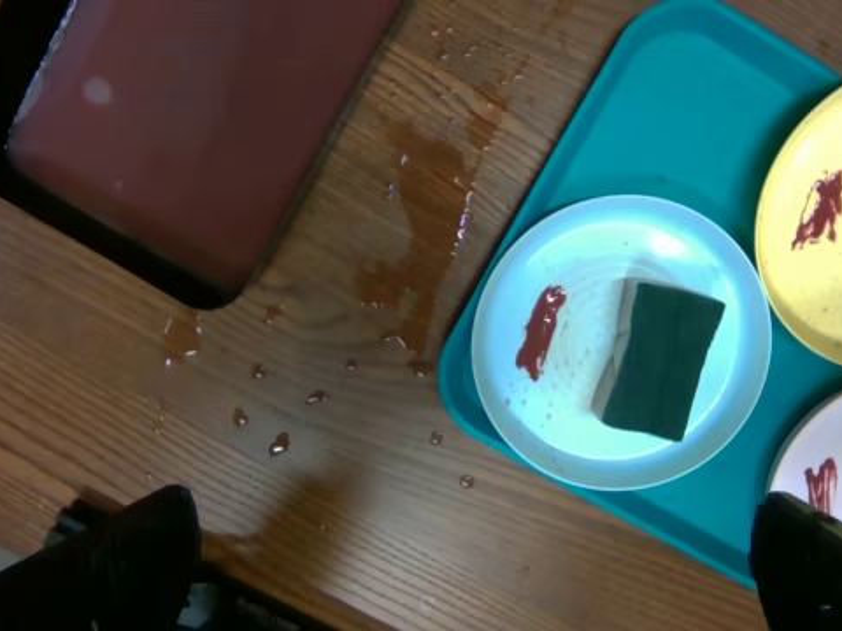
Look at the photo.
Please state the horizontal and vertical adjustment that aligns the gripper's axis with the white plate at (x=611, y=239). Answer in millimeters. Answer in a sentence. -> The alignment correction needed for the white plate at (x=611, y=239) in the end effector's frame is 86mm right and 42mm down.
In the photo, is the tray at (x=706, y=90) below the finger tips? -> No.
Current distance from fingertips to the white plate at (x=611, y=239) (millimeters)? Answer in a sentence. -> Distance from the claw tips to the white plate at (x=611, y=239) is estimated at 290mm.
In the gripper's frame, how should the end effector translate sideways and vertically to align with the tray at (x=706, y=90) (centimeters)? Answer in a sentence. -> In the gripper frame, pointing the fingers straight at the tray at (x=706, y=90) calls for a shift of 14.3cm right and 4.4cm up.
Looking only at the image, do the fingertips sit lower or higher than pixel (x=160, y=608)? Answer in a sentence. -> In the image, the fingertips appear higher than pixel (x=160, y=608).
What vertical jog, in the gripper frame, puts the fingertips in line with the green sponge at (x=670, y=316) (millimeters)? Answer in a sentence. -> The gripper's vertical error to the green sponge at (x=670, y=316), expressed in its own frame, is 77mm down.
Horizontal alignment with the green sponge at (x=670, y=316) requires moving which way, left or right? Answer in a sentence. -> To center on the green sponge at (x=670, y=316), the arm must translate right.
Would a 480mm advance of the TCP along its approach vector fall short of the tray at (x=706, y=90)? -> No.
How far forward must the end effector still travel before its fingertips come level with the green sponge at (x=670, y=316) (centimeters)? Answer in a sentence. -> Ignoring sideways offset, the green sponge at (x=670, y=316) is ahead of the fingertips along the tool axis by 23.5cm.
